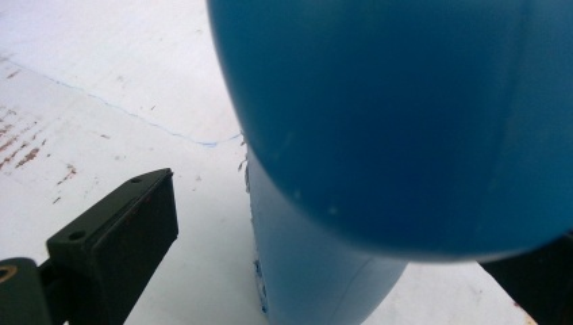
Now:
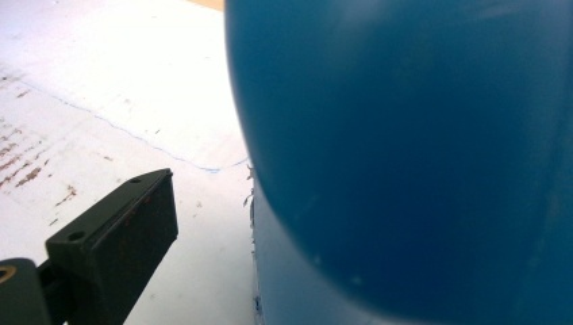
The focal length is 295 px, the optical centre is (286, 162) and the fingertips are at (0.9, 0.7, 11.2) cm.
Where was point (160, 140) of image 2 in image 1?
[155, 116]
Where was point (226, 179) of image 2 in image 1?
[223, 152]
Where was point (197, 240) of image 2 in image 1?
[199, 212]
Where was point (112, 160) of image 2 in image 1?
[109, 138]
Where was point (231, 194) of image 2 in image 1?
[229, 167]
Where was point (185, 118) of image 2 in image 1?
[180, 93]
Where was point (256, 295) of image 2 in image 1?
[255, 259]
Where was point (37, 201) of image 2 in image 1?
[38, 180]
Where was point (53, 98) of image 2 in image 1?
[44, 77]
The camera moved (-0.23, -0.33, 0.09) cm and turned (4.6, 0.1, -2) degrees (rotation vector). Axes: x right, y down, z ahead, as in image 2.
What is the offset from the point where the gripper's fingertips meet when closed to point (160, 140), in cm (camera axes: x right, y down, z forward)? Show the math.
Same point in image 1: (155, 116)
Lens distortion: small
Corrected for the turn = (155, 116) rotated by (-4.6, -0.1, 2) degrees = (157, 135)
Shift in y = 135 - 140 = -5 px, too small to triangulate
Depth: about 22.4 cm
Right of the camera = (x - centre x) * depth / focal length = (160 - 286) * 22.4 / 295 = -9.6 cm
Down from the camera = (y - centre y) * depth / focal length = (140 - 162) * 22.4 / 295 = -1.7 cm
Offset = (right, down, depth) - fingertips = (-9.6, -1.7, 22.4) - (0.9, 0.7, 11.2) = (-10.5, -2.4, 11.2) cm
Between the fingers? no
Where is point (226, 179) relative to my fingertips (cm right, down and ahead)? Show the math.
Same point in image 1: (223, 152)
Lens distortion: small
Corrected for the turn = (223, 152) rotated by (-4.6, -0.1, 2) degrees = (222, 173)
Shift in y = 173 - 179 = -6 px, too small to triangulate
Depth: about 20.6 cm
Right of the camera = (x - centre x) * depth / focal length = (226 - 286) * 20.6 / 295 = -4.2 cm
Down from the camera = (y - centre y) * depth / focal length = (179 - 162) * 20.6 / 295 = 1.2 cm
Offset = (right, down, depth) - fingertips = (-4.2, 1.2, 20.6) - (0.9, 0.7, 11.2) = (-5.1, 0.5, 9.4) cm
Between the fingers? no
